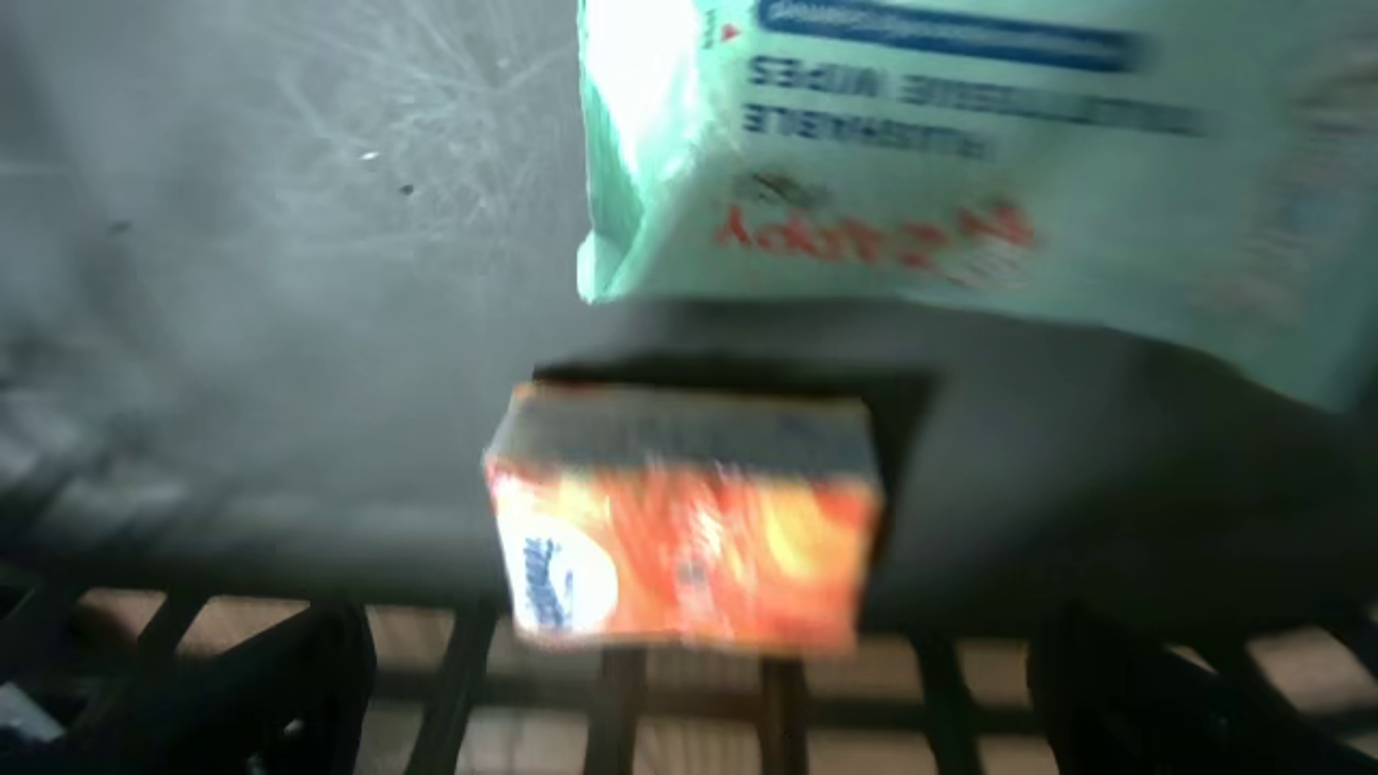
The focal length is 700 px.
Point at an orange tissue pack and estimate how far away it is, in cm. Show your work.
Pixel: (685, 502)
Endpoints: (496, 512), (875, 526)
Size in pixels = sqrt((875 - 496)**2 + (526 - 512)**2) = 379 px
True size ~ 7.1 cm
Depth = focal length * true size / size in pixels = 700 * 7.1 / 379 = 13.1 cm
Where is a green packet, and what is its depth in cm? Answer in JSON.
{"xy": [1069, 160], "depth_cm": 9.3}
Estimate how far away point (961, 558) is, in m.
0.164
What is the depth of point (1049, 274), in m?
0.103
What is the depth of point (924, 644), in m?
0.164
